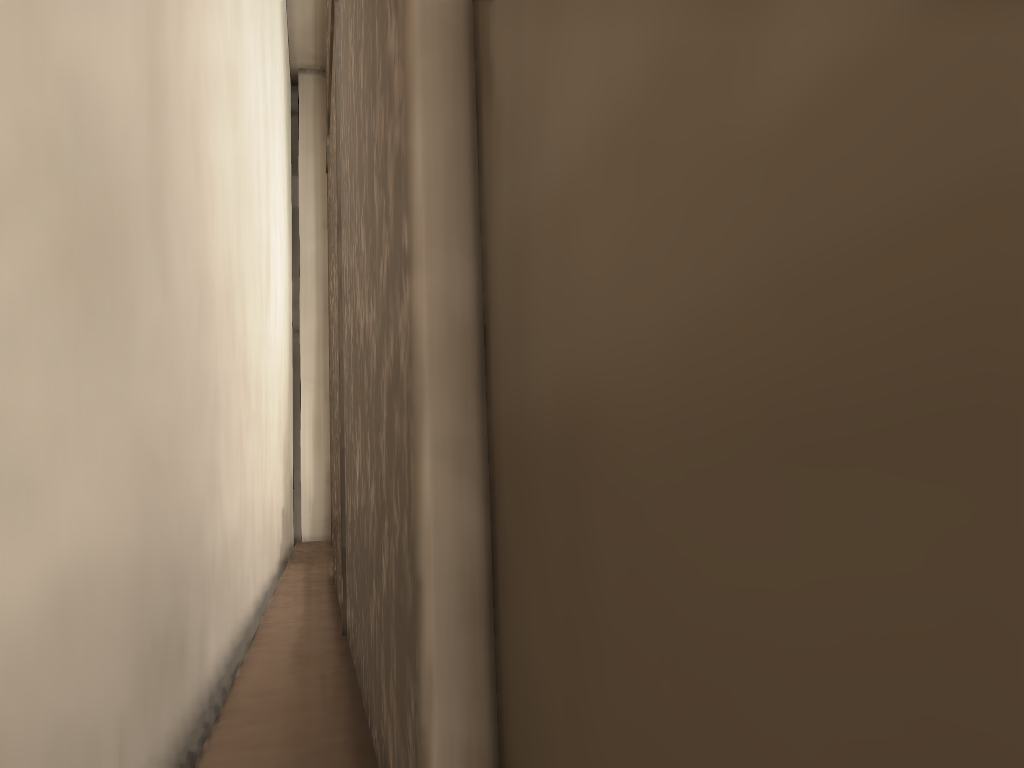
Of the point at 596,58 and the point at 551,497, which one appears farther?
the point at 551,497

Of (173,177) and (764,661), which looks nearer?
(764,661)

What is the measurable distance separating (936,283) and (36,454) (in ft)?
1.338

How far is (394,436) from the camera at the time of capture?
1.846 feet

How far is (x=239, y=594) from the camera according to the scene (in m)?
1.502

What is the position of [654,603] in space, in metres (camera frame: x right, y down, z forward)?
(0.039, 0.060, 0.238)

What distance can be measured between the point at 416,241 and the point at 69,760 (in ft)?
1.098

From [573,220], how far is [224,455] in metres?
1.075

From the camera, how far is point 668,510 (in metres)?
0.228

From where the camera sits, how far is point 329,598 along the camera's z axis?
6.656 ft

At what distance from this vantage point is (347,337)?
1321mm

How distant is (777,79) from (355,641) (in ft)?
3.565

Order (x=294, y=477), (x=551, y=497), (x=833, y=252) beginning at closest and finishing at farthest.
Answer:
1. (x=833, y=252)
2. (x=551, y=497)
3. (x=294, y=477)

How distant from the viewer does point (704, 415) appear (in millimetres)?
206

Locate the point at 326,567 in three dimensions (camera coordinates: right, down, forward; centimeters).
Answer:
(-64.1, 63.4, 298.9)

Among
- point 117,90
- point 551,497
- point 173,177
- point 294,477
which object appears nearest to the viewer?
point 551,497

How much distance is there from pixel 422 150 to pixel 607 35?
0.731 feet

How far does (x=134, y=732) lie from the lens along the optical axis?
627 mm

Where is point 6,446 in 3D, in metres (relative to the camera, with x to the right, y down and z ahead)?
(-0.217, 0.027, 0.372)

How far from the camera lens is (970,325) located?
0.123 m

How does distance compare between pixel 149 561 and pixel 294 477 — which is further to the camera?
pixel 294 477

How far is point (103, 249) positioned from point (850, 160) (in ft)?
1.678

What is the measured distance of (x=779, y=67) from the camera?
0.172m
